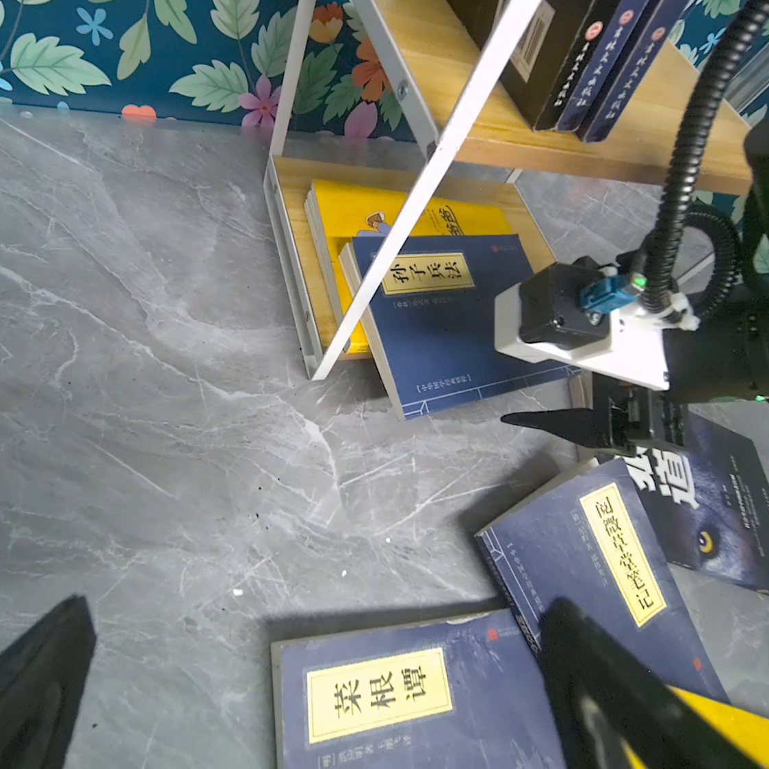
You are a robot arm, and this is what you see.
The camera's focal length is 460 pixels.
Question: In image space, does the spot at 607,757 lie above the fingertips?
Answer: no

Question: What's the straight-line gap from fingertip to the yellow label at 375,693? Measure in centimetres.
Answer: 21 cm

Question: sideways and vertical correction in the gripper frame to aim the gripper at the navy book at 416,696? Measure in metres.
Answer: 0.05 m right, then 0.20 m down

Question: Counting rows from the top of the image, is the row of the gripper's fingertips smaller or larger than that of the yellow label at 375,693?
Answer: smaller

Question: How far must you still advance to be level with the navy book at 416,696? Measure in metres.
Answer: 0.09 m

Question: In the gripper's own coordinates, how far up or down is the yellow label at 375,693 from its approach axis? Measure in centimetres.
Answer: 19 cm down

